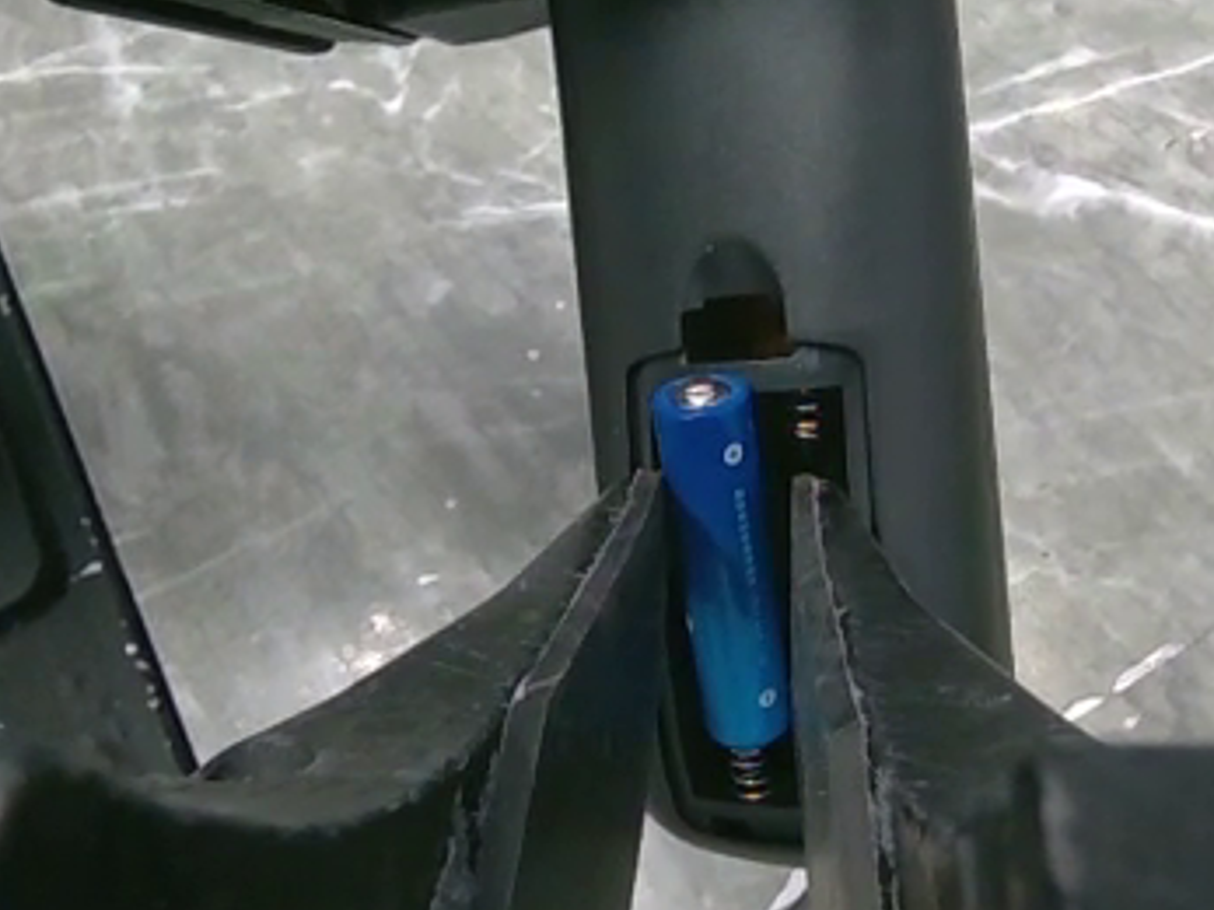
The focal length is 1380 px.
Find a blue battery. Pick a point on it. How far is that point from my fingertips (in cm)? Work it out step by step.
Where the fingertips would meet: pixel (722, 513), depth ≈ 14.9 cm
Blue battery: pixel (701, 418), depth ≈ 13.8 cm
Forward = object depth − fingertip depth = 13.8 − 14.9 = -1.1 cm
Right of the fingertips ≈ -0.2 cm
Down from the fingertips ≈ -1.1 cm
Distance = √(forward² + right² + down²) = √((-1.1)² + (-0.2)² + (-1.1)²) = 1.6 cm
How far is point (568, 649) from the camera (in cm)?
10.1
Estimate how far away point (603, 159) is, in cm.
15.2
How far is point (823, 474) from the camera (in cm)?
14.5
